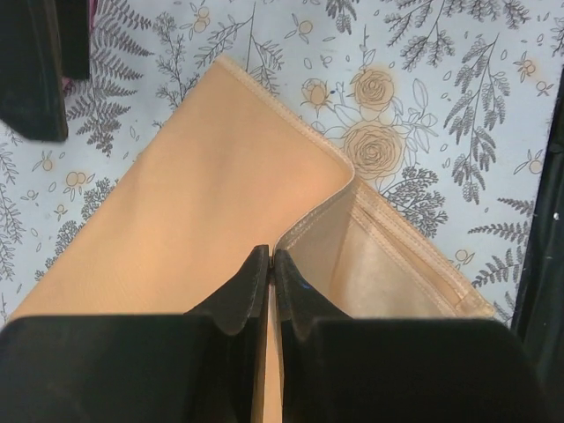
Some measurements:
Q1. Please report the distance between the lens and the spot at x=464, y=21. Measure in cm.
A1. approx. 22.6 cm

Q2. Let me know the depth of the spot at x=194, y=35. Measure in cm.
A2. approx. 25.1 cm

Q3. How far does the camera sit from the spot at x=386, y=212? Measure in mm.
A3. approx. 229 mm

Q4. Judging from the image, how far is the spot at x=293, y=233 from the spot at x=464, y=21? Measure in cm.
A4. approx. 18.7 cm

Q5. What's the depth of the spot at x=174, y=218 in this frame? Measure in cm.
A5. approx. 24.8 cm

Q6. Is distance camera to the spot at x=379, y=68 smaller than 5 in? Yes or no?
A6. no

